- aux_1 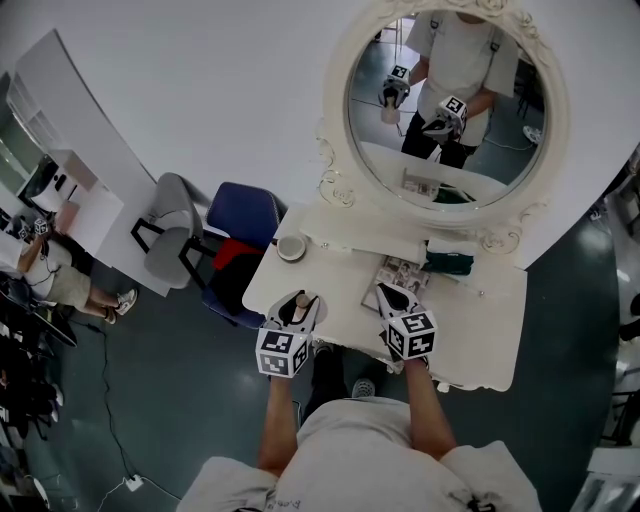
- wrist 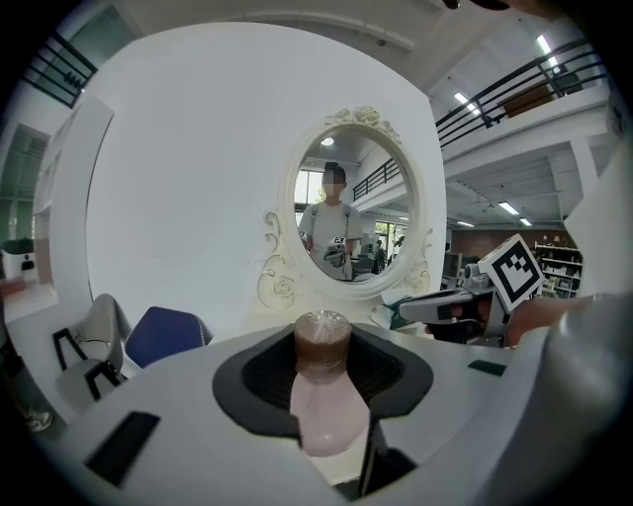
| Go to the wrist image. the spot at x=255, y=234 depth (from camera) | 42.6 cm. |
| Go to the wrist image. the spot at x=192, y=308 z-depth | 42.9 cm. |
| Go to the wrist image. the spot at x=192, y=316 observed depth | 42.6 cm. |
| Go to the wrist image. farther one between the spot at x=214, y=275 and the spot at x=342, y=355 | The spot at x=214, y=275. |
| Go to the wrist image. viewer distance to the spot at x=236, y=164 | 40.2 cm. |
